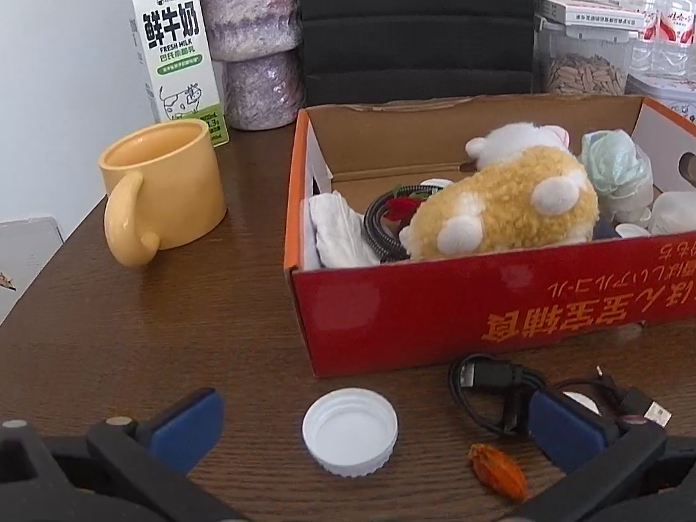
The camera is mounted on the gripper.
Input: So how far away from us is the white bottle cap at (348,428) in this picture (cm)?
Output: Roughly 20.4 centimetres
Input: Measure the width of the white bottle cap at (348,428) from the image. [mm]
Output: Roughly 42 millimetres
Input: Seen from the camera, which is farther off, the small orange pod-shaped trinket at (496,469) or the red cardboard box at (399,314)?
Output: The red cardboard box
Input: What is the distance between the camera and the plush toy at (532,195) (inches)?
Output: Roughly 8.6 inches
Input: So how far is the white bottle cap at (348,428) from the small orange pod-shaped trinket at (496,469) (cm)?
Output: Roughly 6.6 centimetres
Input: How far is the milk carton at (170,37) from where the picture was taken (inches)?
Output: Roughly 17.2 inches
